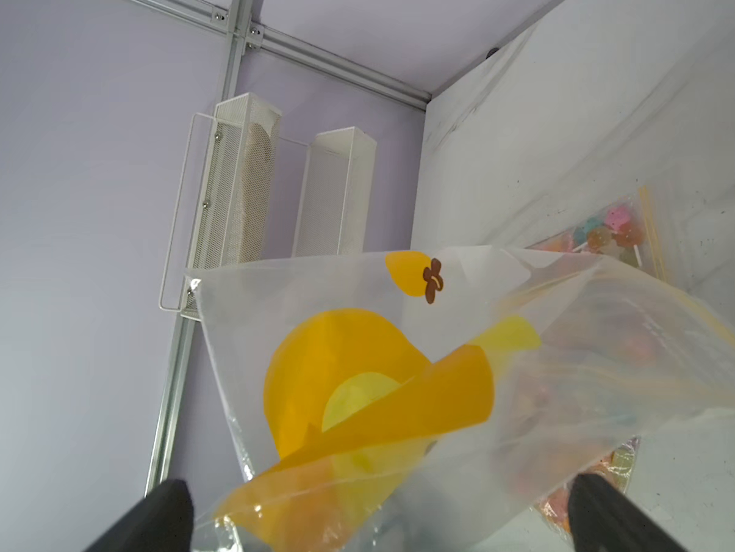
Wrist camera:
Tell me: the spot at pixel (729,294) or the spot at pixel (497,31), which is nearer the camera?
The spot at pixel (729,294).
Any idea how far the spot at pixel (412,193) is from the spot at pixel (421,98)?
Approx. 187 mm.
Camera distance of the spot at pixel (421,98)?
Approx. 851 mm.
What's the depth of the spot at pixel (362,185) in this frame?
Approx. 693 mm.
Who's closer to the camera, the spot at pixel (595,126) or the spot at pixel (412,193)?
The spot at pixel (595,126).
